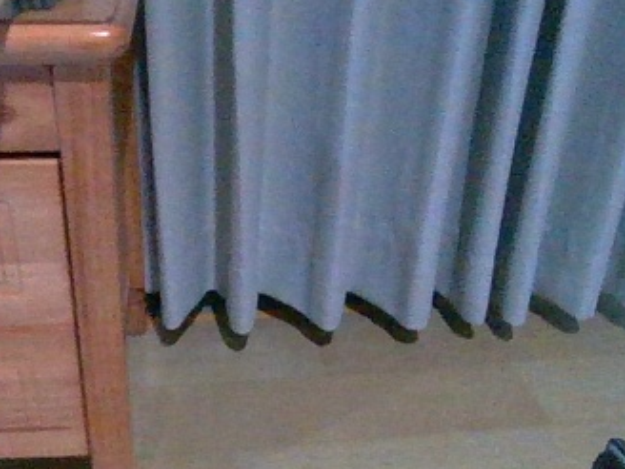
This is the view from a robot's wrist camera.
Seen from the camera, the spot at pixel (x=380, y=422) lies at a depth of 954 mm.
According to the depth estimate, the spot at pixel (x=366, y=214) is 969 mm from the camera.
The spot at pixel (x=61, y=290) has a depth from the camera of 592 mm.
